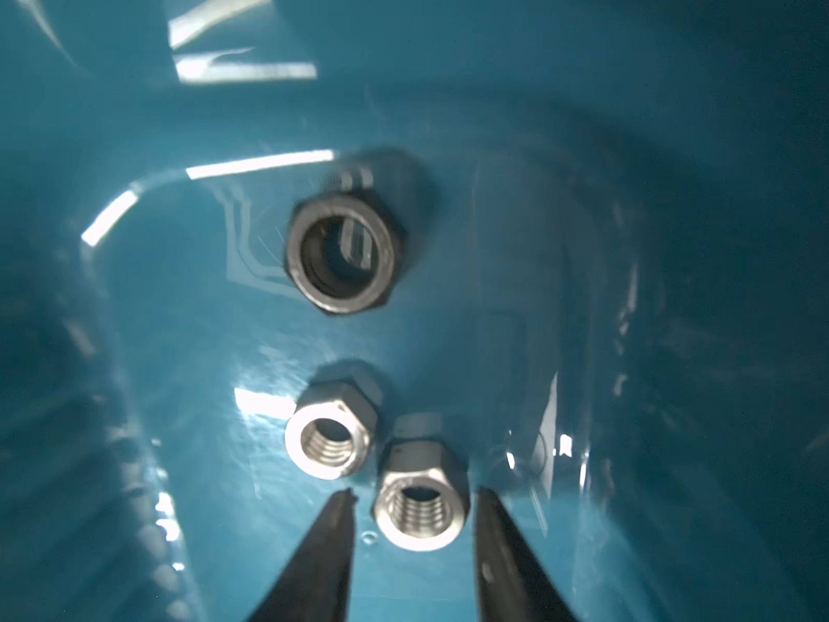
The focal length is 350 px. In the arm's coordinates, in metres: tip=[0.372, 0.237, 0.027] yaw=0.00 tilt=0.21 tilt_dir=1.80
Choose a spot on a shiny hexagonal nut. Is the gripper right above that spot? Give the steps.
Shiny hexagonal nut: pixel (416, 468)
Spot straight below the gripper: (421, 509)
Error right in the picture ≈ -0.001 m
Error up in the picture ≈ 0.014 m
Picture right, in the arm's axes = (cos(yaw), sin(yaw)) = (cos(0.00), sin(0.00)) = (1.000, 0.000)
Picture up, in the arm's axes = (-sin(yaw), cos(yaw)) = (0.000, 1.000)
Move = error right · picture right + error up · picture up = -0.001 · (1.000, 0.000) + 0.014 · (0.000, 1.000) = (-0.001, 0.014) m
Goal = tip + move = (0.372, 0.237) + (-0.001, 0.014) = (0.371, 0.251) m
Length of the move = √((-0.001)² + 0.014²) = 0.014 m
Lined up (within 0.02 m)? 0.014 < 0.02, so yes
